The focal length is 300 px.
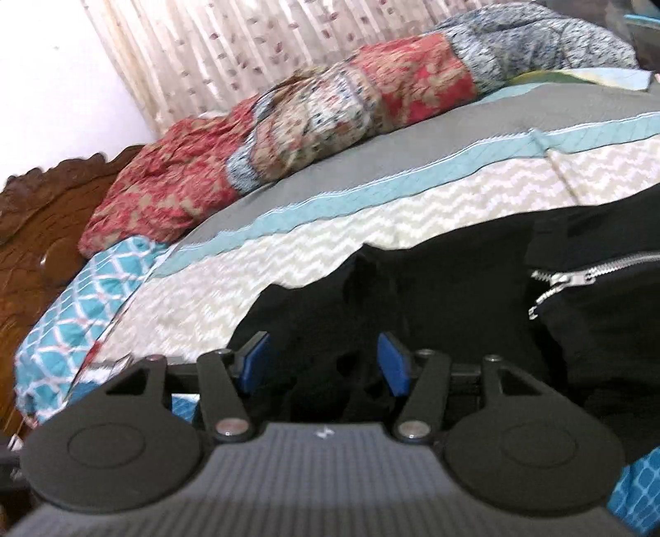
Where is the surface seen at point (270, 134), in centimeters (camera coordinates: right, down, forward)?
(-13.2, -32.8, 71.6)

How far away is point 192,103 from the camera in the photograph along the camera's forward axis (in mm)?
1261

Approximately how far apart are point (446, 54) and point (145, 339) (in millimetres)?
831

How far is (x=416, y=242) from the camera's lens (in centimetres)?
32.0

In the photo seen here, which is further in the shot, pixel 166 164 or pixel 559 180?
pixel 166 164

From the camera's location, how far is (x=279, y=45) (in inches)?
41.35

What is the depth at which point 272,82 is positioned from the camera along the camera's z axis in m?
1.167

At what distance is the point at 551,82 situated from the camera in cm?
43.1

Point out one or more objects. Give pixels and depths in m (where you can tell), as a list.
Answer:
- silver zipper (578, 281)
- curtain (248, 41): 1.048 m
- pants (433, 298)
- carved wooden headboard (45, 215)

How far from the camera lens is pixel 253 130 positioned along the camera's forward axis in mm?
881

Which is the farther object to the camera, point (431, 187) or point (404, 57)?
point (404, 57)

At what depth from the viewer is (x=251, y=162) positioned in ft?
2.389

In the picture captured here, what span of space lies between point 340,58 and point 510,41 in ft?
2.553

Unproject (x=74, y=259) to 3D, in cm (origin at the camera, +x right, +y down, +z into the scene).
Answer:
(-88.9, -2.6, 84.2)

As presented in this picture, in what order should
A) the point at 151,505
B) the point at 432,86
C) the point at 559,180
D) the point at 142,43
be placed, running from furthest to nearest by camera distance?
the point at 142,43
the point at 432,86
the point at 559,180
the point at 151,505

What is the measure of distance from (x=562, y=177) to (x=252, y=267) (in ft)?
1.424

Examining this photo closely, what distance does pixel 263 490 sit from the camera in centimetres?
4.1

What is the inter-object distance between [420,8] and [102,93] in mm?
1502
